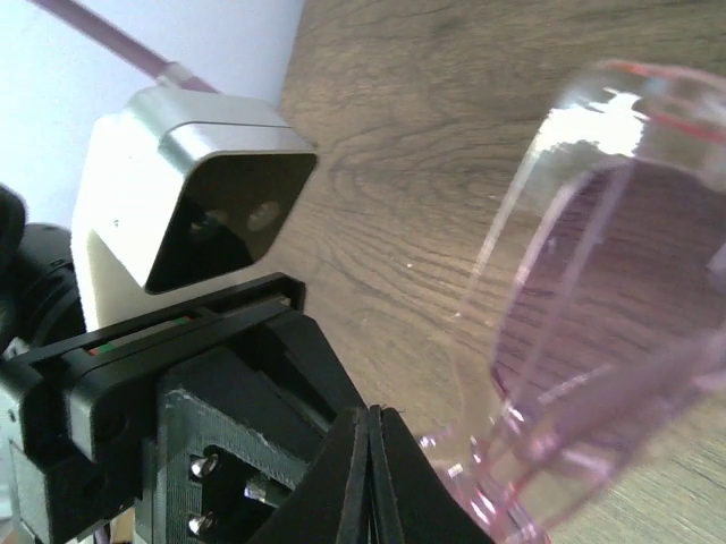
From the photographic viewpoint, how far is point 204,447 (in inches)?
4.28

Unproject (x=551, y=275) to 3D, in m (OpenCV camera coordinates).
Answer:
(0.118, 0.002, 0.273)

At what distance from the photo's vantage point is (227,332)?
0.129m

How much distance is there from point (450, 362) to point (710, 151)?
0.646 ft

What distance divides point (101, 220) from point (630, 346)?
251 mm

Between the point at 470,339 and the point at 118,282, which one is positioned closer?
the point at 118,282

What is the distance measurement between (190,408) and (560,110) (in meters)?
0.279

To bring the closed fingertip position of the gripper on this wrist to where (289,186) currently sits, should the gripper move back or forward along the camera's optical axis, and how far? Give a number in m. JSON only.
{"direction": "forward", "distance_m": 0.020}

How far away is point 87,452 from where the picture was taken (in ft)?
0.330

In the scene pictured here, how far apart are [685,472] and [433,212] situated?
0.756 ft

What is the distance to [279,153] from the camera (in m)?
0.101

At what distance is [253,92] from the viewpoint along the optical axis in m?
0.699

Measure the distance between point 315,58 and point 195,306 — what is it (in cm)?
52.9

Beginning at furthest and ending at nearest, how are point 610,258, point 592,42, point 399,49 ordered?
point 399,49
point 592,42
point 610,258

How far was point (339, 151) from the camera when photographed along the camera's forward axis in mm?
496

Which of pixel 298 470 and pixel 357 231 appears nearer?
pixel 298 470

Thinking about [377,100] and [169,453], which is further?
[377,100]

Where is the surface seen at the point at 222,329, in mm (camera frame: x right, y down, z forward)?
(-41, 17, 131)

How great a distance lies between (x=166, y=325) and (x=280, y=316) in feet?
0.114

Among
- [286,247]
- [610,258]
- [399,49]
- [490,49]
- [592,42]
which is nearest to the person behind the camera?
[610,258]

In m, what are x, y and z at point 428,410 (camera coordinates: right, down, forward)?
(0.051, 0.105, 0.334)

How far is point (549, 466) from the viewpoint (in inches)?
10.14

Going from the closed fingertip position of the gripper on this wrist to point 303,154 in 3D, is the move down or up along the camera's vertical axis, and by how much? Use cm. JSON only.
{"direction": "up", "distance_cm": 6.3}

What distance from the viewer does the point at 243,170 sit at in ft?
0.311

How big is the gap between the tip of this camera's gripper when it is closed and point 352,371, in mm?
328

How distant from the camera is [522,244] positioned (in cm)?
29.1

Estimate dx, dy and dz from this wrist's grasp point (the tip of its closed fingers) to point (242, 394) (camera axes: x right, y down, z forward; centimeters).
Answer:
(-3.1, -0.3, 1.6)
